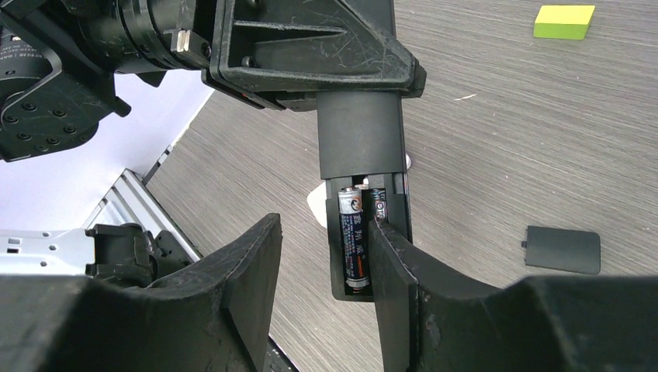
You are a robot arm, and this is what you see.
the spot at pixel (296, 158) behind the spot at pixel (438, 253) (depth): 134 mm.
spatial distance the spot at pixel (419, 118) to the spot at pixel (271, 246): 341 mm.
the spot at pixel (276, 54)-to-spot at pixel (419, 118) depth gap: 272 mm.
